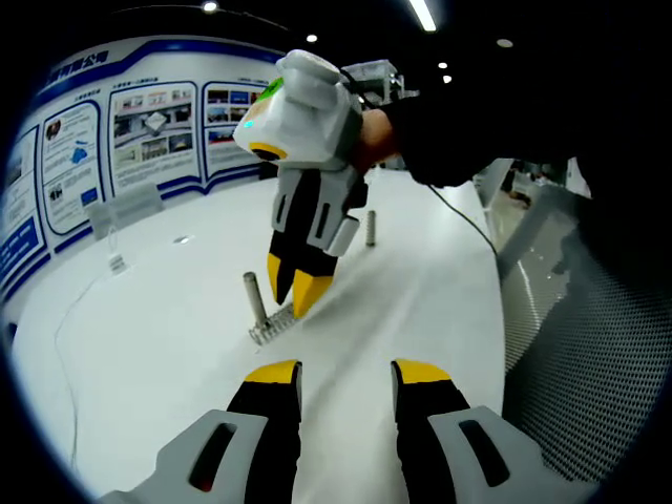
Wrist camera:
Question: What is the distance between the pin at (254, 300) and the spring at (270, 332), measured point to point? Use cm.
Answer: Roughly 3.6 centimeters

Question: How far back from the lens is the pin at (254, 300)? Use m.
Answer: Roughly 0.181 meters

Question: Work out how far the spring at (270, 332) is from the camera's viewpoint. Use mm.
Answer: Roughly 193 millimeters

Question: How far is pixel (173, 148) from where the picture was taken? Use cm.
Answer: Roughly 144.9 centimeters

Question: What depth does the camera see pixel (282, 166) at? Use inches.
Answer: Roughly 7.0 inches

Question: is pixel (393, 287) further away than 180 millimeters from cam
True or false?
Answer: True

